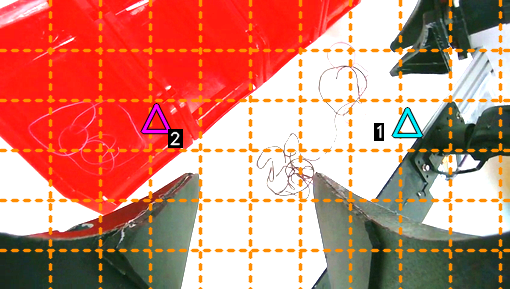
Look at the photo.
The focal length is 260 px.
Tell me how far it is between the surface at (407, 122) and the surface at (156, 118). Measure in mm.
about 471 millimetres

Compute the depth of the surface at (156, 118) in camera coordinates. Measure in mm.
about 296 millimetres

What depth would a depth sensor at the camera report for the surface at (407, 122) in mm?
about 519 millimetres

